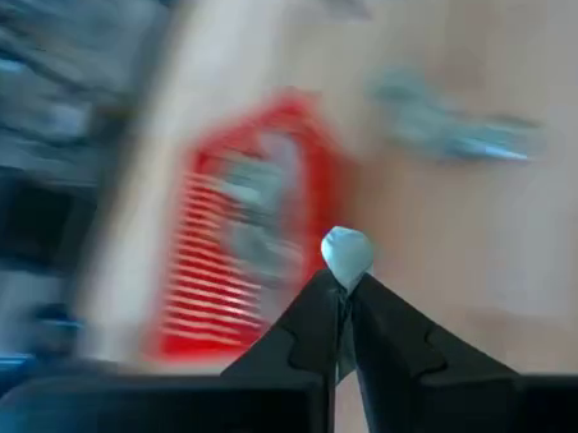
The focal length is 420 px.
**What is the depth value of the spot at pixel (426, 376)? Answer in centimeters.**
5.7 cm

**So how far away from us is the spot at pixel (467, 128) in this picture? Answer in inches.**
8.2 in

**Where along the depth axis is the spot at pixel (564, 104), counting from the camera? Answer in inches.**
7.6 in

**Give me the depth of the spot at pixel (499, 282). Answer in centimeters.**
18.5 cm

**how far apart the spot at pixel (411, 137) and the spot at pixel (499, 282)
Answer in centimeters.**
10.0 cm

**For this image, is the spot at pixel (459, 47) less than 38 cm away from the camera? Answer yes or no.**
Yes

